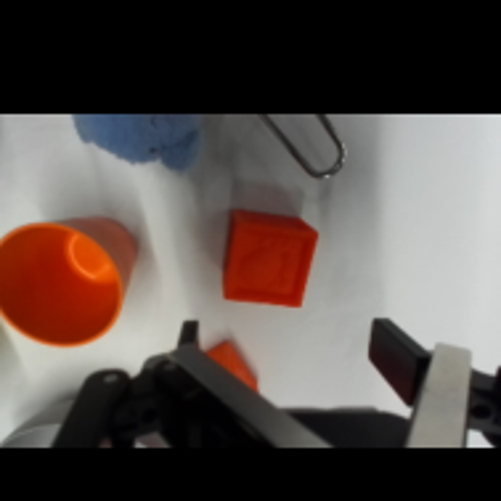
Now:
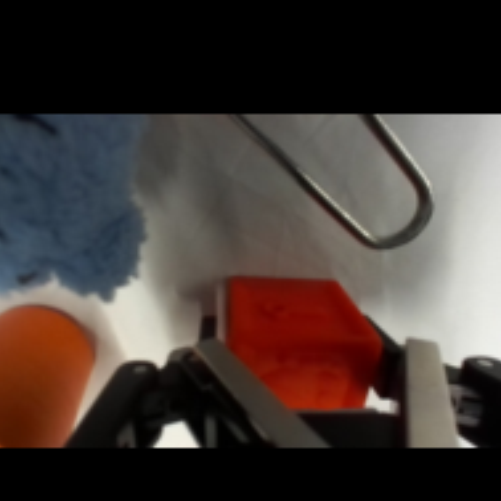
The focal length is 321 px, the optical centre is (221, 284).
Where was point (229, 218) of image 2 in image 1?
[234, 169]
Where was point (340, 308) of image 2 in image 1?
[296, 223]
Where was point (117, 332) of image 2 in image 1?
[153, 242]
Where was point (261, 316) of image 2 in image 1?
[249, 220]
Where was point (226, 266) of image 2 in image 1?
[229, 201]
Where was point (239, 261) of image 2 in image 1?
[238, 198]
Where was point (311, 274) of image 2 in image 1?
[282, 211]
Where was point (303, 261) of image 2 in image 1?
[277, 201]
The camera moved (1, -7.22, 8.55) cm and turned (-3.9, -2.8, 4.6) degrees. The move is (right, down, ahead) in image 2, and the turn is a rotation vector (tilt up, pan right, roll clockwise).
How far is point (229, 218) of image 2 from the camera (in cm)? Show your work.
Match in image 1: (234, 169)
Lens distortion: small
With the camera's turn undone = (234, 169) rotated by (3.9, 2.8, -4.6) degrees = (240, 142)
Disparity in y = 142 - 218 = -76 px
Pixels from centre = 142 - 284 = -142 px
Depth = (focal length × move down - pixels from centre × move ahead) / disparity = (321 × (-7.22) - (-142) × 8.55) / (-76) = (-2317.62 - (-1214.1)) / (-76) = -1103.52 / (-76) = 14.5 cm
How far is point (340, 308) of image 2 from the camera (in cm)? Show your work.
Match in image 1: (296, 223)
Lens distortion: small
With the camera's turn undone = (296, 223) rotated by (3.9, 2.8, -4.6) degrees = (308, 192)
Disparity in y = 192 - 308 = -116 px
Pixels from centre = 192 - 284 = -92 px
Depth = (focal length × move down - pixels from centre × move ahead) / disparity = (321 × (-7.22) - (-92) × 8.55) / (-116) = (-2317.62 - (-786.6)) / (-116) = -1531.02 / (-116) = 13.2 cm
